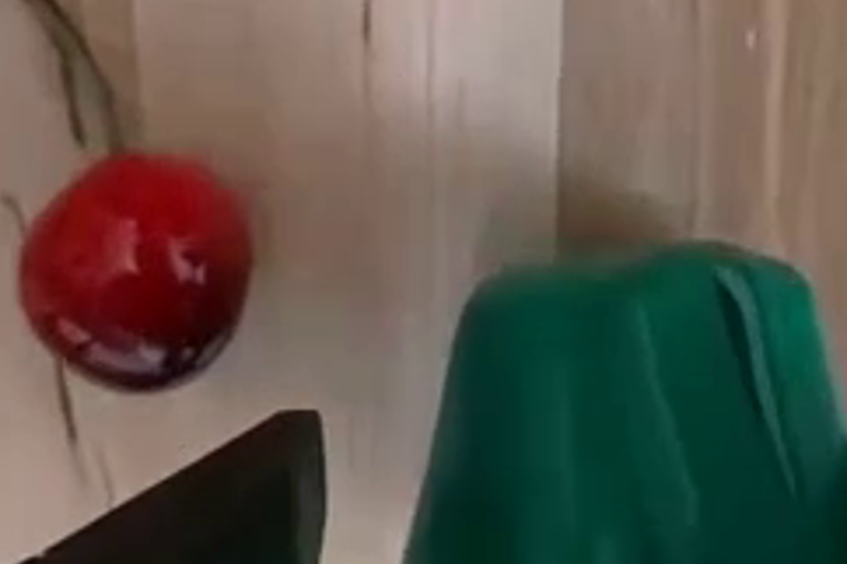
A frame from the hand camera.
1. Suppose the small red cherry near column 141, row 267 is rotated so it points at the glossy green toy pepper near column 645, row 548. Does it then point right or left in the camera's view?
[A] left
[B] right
B
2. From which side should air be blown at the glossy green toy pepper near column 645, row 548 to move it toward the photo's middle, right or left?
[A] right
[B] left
A
